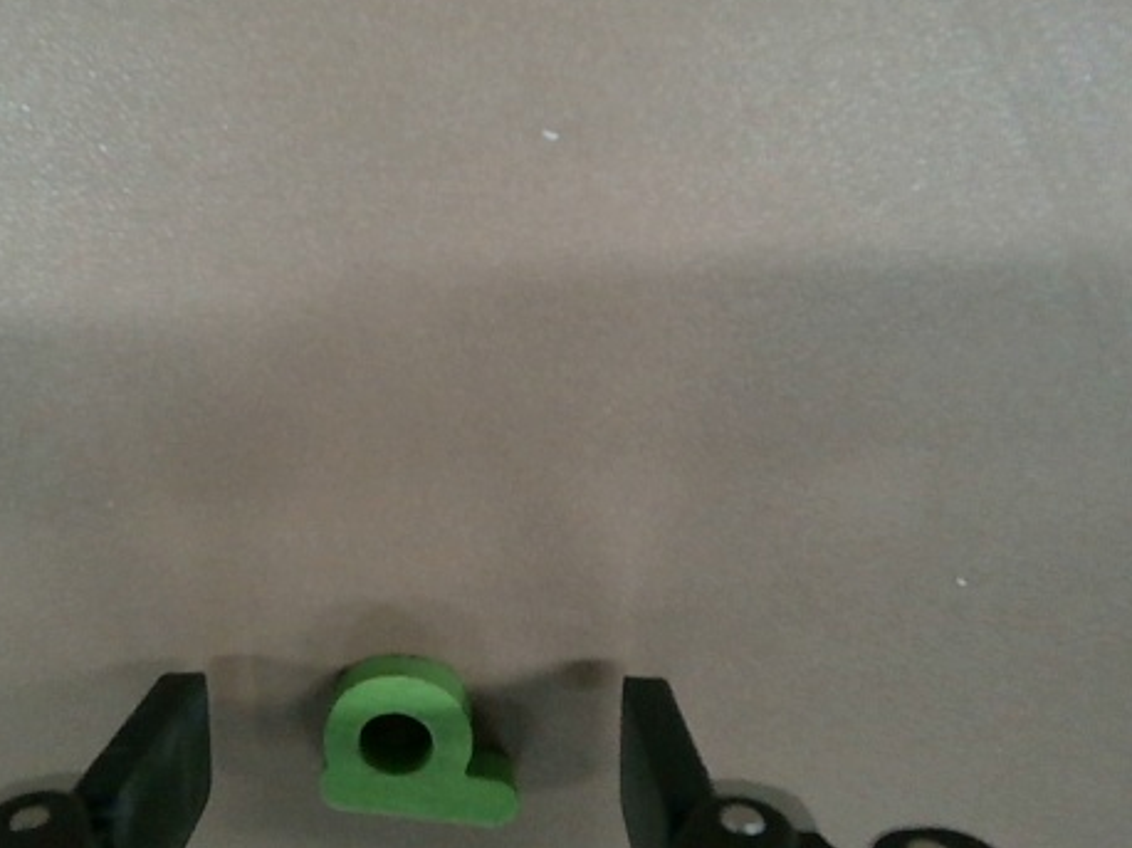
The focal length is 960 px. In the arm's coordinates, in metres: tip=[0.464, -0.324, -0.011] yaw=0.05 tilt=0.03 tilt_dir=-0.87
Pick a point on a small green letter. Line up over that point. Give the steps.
Small green letter: pixel (411, 740)
Spot straight below the gripper: (412, 751)
Gap right in the picture ≈ 0.000 m
Gap up in the picture ≈ 0.005 m
Picture right, in the arm's axes = (cos(yaw), sin(yaw)) = (cos(0.05), sin(0.05)) = (0.999, 0.050)
Picture up, in the arm's axes = (-sin(yaw), cos(yaw)) = (-0.050, 0.999)
Move = gap right × picture right + gap up × picture up = 0.000 × (0.999, 0.050) + 0.005 × (-0.050, 0.999) = (0.000, 0.005) m
Goal = tip + move = (0.464, -0.324) + (0.000, 0.005) = (0.464, -0.319) m
Length of the move = √(0.000² + 0.005²) = 0.005 m
Already lined up (within 0.02 m)? 0.005 < 0.02, so yes
